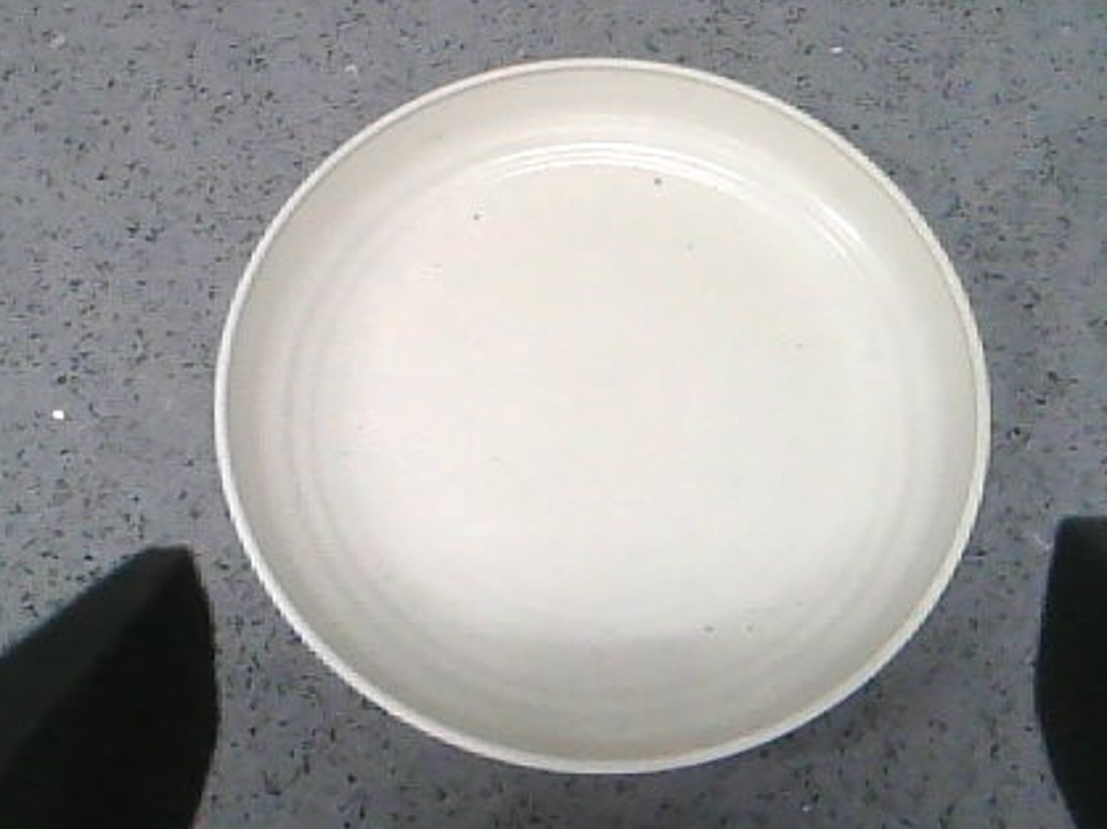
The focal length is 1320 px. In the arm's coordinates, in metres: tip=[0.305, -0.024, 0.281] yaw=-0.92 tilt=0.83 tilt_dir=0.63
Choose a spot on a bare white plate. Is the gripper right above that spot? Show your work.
Bare white plate: pixel (605, 414)
Where the gripper would land: (575, 809)
Error right in the picture ≈ 0.005 m
Error up in the picture ≈ 0.096 m
Picture right, in the arm's axes = (cos(yaw), sin(yaw)) = (cos(-0.92), sin(-0.92)) = (0.606, -0.796)
Picture up, in the arm's axes = (-sin(yaw), cos(yaw)) = (0.796, 0.606)
Move = error right × picture right + error up × picture up = 0.005 × (0.606, -0.796) + 0.096 × (0.796, 0.606) = (0.079, 0.054) m
Goal = tip + move = (0.305, -0.024) + (0.079, 0.054) = (0.384, 0.030) m
Length of the move = √(0.079² + 0.054²) = 0.096 m
Lined up (within 0.02 m)? 0.096 ≥ 0.02, so no
